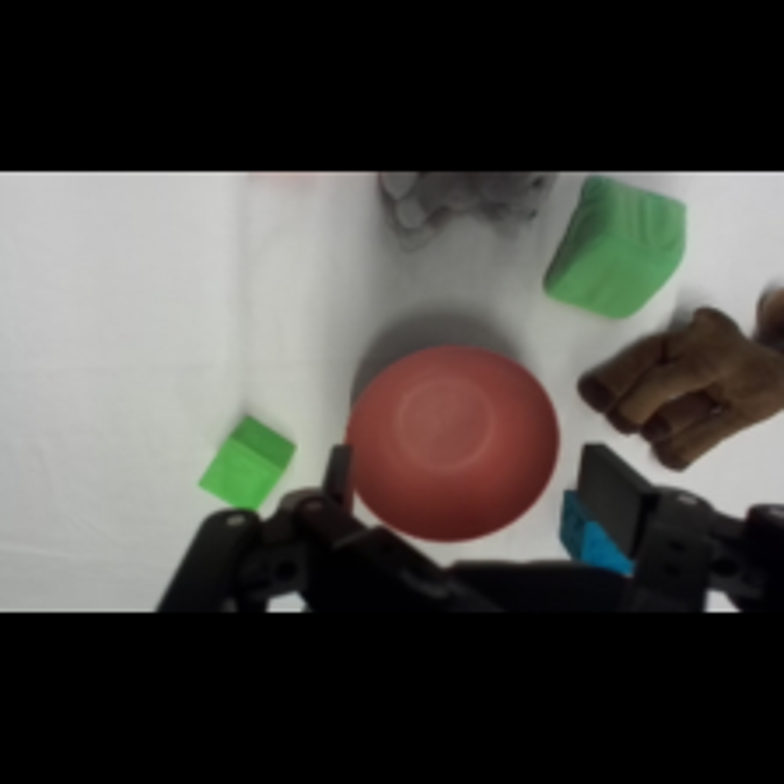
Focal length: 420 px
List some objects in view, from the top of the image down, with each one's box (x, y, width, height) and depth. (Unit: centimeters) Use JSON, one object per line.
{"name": "green block", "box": [546, 178, 140, 140], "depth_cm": 31.0}
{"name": "brown stuffed animal", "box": [581, 308, 203, 161], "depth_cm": 35.1}
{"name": "red bowl", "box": [346, 346, 214, 196], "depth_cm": 40.4}
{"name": "green block", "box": [200, 416, 98, 95], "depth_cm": 36.6}
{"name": "blue block", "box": [560, 494, 74, 84], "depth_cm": 37.6}

